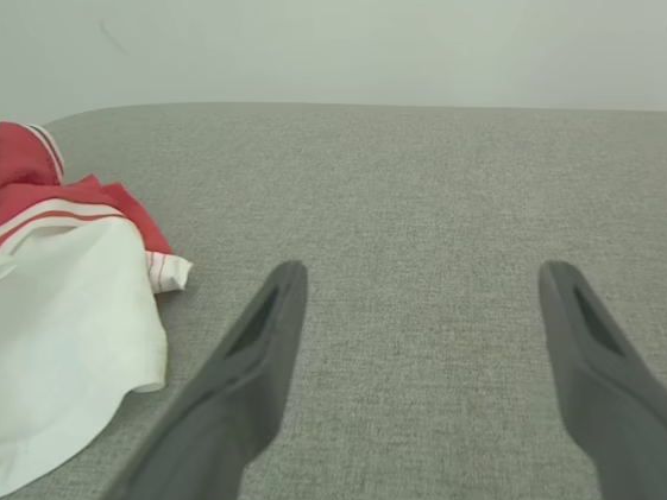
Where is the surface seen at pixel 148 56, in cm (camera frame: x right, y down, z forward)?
(-19.4, -20.6, 64.4)

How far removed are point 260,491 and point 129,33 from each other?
22.34 inches

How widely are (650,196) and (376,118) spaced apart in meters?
0.207

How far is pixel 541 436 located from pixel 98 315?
0.567 feet

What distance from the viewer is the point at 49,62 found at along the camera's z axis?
664 mm

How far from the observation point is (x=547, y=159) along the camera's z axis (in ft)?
1.152

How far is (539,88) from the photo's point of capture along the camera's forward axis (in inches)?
23.71

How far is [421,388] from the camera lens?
8.54 inches

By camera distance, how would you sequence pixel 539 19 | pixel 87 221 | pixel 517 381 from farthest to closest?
1. pixel 539 19
2. pixel 87 221
3. pixel 517 381

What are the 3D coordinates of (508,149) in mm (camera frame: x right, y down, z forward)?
(116, -67, 371)

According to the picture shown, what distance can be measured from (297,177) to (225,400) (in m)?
0.282

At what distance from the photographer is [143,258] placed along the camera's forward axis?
0.845ft

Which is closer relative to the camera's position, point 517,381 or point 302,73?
point 517,381

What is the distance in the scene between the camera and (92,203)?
30.7cm

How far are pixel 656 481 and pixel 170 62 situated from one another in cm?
65.9

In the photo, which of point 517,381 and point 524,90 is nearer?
point 517,381

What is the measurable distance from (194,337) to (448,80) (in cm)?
46.3

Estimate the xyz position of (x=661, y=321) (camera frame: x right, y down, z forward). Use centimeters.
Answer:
(14.0, 3.0, 22.8)

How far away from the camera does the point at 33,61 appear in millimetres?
665

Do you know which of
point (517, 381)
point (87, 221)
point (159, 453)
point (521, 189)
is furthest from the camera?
point (521, 189)

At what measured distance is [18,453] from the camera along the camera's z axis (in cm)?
21.4

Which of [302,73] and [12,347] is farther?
[302,73]

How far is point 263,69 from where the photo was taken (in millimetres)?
635
